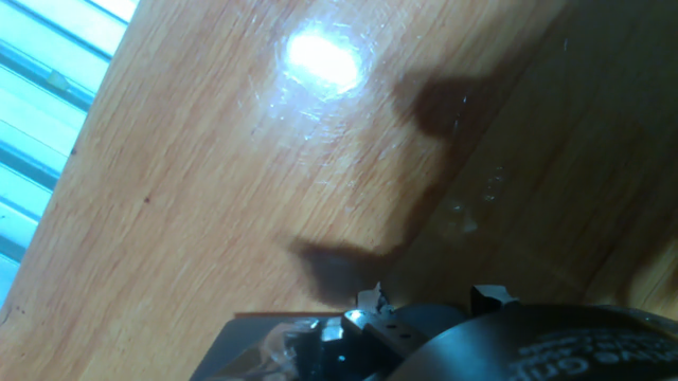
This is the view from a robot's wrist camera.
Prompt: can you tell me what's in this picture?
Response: a dark gripper with some pale lettering is over a shiny wooden surface, with a bright glare spot, dark shadows and a pale bluish ridged area off to the upper left.

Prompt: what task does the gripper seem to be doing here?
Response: no clear task, just hovering over a bare surface

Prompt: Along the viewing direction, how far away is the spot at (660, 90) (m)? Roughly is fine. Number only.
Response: 0.22

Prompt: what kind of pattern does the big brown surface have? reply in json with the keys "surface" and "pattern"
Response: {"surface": "brown tabletop", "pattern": "wood grain"}

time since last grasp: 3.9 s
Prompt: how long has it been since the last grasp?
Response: 3.9 seconds

